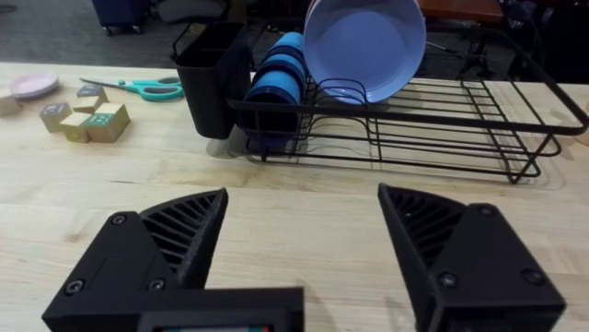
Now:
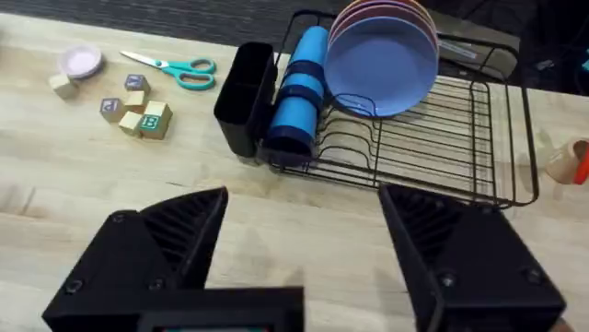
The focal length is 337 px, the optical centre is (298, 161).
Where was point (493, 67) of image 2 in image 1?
hidden
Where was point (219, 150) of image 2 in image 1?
[184, 148]
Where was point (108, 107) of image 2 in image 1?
[51, 110]
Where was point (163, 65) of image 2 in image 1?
[127, 83]
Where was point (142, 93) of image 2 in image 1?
[96, 98]
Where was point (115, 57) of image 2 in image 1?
[73, 83]
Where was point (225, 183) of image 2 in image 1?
[190, 176]
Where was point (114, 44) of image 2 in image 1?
[75, 75]
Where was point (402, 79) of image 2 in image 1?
[389, 56]
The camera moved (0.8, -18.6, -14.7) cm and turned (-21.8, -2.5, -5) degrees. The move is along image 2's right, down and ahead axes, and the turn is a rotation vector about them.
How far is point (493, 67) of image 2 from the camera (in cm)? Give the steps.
Match in image 1: hidden, so can't triangulate
Estimated depth ≈ 175.2 cm
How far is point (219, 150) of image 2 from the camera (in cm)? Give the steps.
Match in image 1: (184, 148)
Lens distortion: small
Corrected for the turn = (184, 148) rotated by (21.8, 2.5, 5) degrees = (198, 2)
Disparity in y = 2 - 150 = -148 px
Pixels from centre = 2 - 161 = -159 px
Depth = (focal length × move down - pixels from centre × move ahead) / disparity = (337 × (-18.6) - (-159) × (-14.7)) / (-148) = (-6268.2 - 2337.3) / (-148) = -8605.5 / (-148) = 58.1 cm
